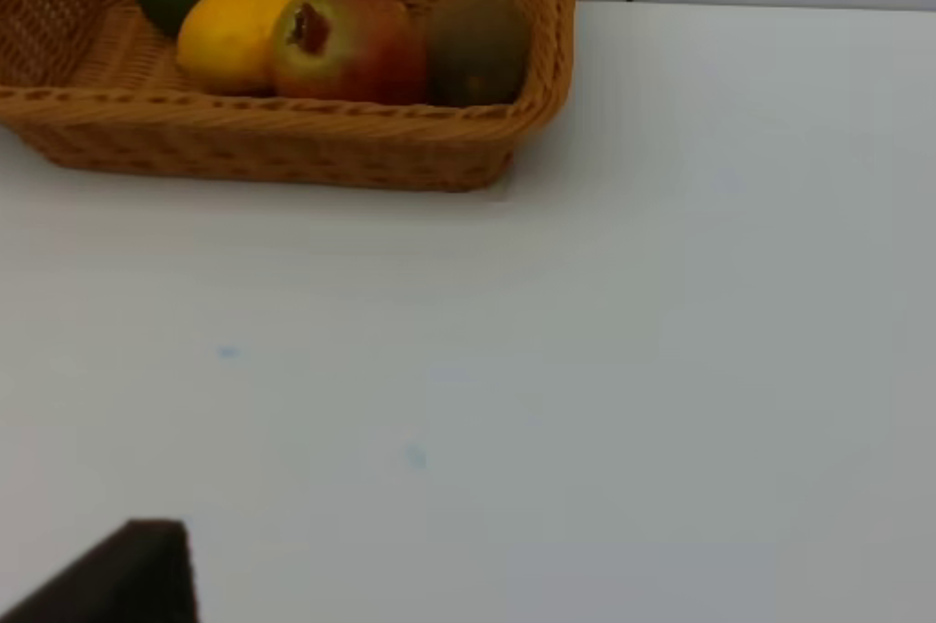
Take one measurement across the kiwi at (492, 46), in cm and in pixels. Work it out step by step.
Actual span: about 5.1 cm
Opposite edges: (428, 46), (529, 46)
Span in the image = 529 - 428 = 101 px
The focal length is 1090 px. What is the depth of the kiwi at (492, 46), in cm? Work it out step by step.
Depth = focal length * actual span / span in the image = 1090 * 5.1 / 101 = 55.0 cm
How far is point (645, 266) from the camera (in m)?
0.526
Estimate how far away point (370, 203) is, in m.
0.551
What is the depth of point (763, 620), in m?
0.403
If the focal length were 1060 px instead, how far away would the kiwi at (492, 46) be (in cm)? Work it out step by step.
Depth = focal length * actual span / span in the image = 1060 * 5.1 / 101 = 53.5 cm
